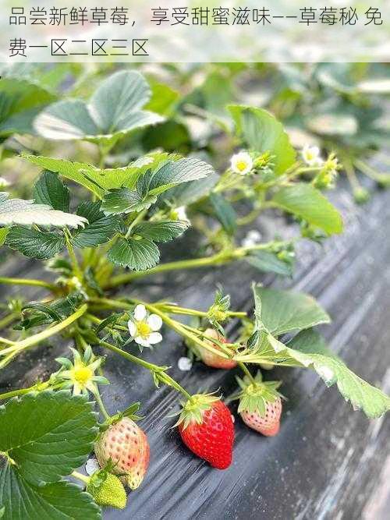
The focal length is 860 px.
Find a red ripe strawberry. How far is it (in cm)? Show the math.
Pixel: (207, 429)
Edge pixels: (194, 395), (223, 468)
Span in the image = √((223 − 194)² + (468 − 395)²) = 79 px
True span ≈ 4.6 cm
Depth = focal length × true span ÷ span in the image = 860 × 4.6 ÷ 79 = 50.1 cm
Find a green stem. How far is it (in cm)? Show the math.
Pixel: (190, 263)
Edge pixels: (103, 286), (285, 242)
Span in the image = √((285 − 103)² + (286 − 242)²) = 187 px
True span ≈ 13.2 cm
Depth = focal length × true span ÷ span in the image = 860 × 13.2 ÷ 187 = 60.7 cm
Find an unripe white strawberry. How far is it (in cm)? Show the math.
Pixel: (125, 451)
Edge pixels: (114, 422), (137, 486)
Span in the image = √((137 − 114)² + (486 − 422)²) = 68 px
True span ≈ 3.8 cm
Depth = focal length × true span ÷ span in the image = 860 × 3.8 ÷ 68 = 48.1 cm
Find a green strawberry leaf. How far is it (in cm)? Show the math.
Pixel: (99, 175)
Edge pixels: (23, 156), (164, 160)
Span in the image = √((164 − 23)² + (160 − 156)²) = 141 px
True span ≈ 7.9 cm
Depth = focal length × true span ÷ span in the image = 860 × 7.9 ÷ 141 = 48.2 cm
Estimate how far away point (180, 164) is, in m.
0.493
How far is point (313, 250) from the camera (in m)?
0.680
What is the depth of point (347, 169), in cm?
77.0
